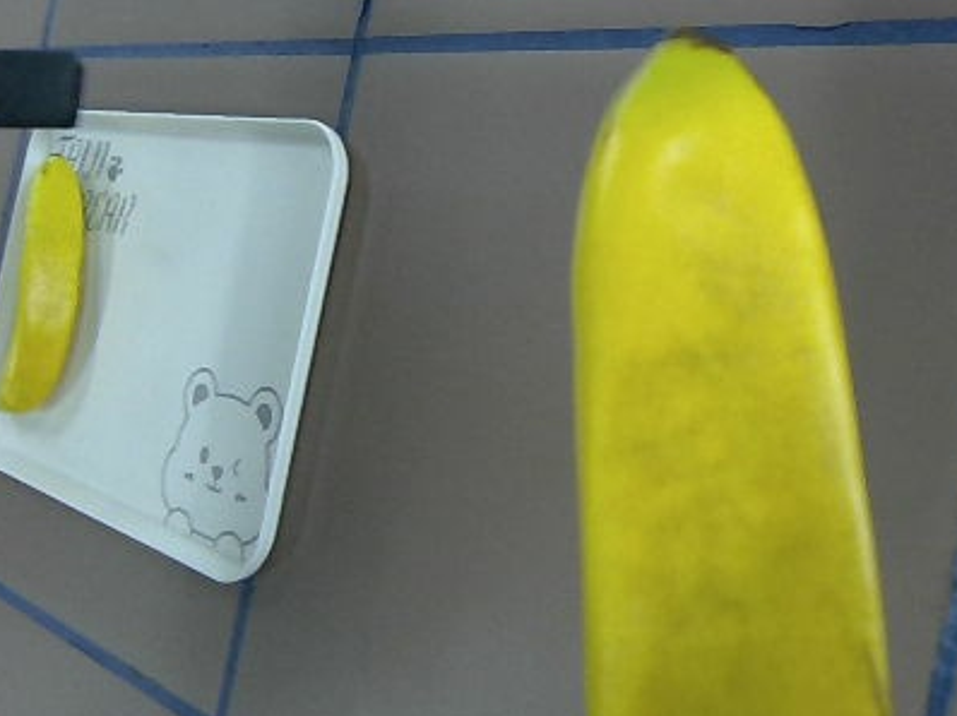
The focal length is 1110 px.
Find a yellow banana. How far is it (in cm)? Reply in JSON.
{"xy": [727, 498], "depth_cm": 12.6}
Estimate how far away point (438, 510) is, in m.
0.548
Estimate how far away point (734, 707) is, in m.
0.122
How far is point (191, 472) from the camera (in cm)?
67.6
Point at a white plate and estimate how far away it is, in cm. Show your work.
Pixel: (188, 332)
Endpoints: (111, 526), (196, 116)
Span in the image = √((196 − 111)² + (526 − 116)²) = 419 px
Real span ≈ 26.9 cm
Depth = focal length × real span / span in the image = 1110 × 26.9 / 419 = 71.3 cm
